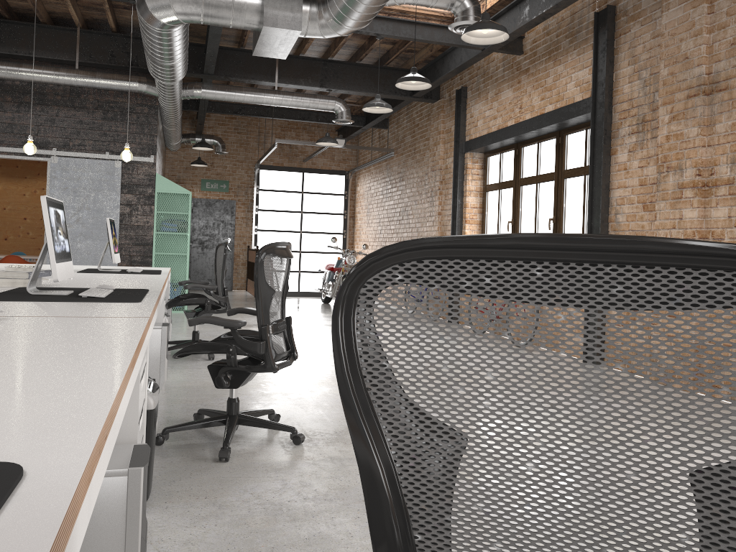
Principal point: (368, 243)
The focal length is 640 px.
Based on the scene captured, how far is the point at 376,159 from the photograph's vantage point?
13298 mm

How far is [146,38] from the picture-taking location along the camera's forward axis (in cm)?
630

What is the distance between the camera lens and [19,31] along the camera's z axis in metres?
8.81

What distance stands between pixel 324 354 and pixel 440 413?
5647 mm

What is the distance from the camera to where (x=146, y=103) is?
374 inches

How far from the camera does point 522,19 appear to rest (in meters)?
7.08

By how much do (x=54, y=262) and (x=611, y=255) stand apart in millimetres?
2903

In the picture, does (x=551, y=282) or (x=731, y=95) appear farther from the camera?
(x=731, y=95)

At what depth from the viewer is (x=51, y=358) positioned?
1520 mm

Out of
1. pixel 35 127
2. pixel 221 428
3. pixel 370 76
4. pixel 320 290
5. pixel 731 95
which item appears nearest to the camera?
pixel 221 428

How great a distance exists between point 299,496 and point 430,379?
7.05ft

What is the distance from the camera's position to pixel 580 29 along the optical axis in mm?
6838

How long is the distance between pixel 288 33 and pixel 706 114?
352cm

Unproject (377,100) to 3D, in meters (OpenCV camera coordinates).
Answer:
(0.11, -1.65, 7.36)

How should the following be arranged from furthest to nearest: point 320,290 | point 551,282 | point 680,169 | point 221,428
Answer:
point 320,290 > point 680,169 > point 221,428 > point 551,282

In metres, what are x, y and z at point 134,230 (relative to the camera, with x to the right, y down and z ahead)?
(-3.46, -0.20, 9.45)

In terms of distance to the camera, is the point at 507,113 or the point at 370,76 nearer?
the point at 507,113

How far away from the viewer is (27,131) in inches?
356

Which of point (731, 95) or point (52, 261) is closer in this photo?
point (52, 261)

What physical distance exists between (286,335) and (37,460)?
2777 millimetres

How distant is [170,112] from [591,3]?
247 inches

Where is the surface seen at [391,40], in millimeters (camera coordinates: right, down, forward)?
(353, -3067, 9610)

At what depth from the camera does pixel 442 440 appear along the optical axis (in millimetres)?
795
